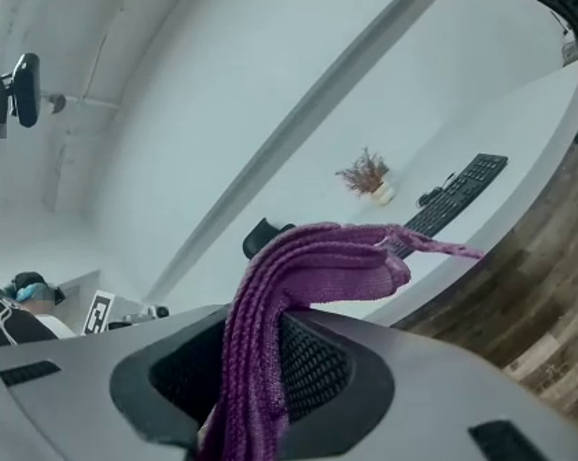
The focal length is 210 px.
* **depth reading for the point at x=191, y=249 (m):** 1.79
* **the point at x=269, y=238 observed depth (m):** 1.42
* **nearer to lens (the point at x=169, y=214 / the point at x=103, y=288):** point at x=169, y=214
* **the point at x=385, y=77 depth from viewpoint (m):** 1.06
